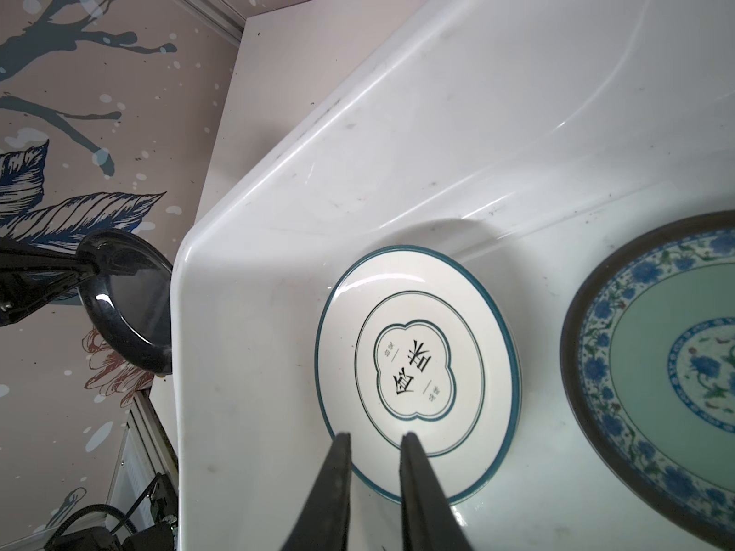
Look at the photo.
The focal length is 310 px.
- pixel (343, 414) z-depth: 27.6 centimetres
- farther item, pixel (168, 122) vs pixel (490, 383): Pixel (168, 122)
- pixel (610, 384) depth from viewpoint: 18.1 centimetres
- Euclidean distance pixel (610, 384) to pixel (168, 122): 72.0 centimetres
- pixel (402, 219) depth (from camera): 25.7 centimetres
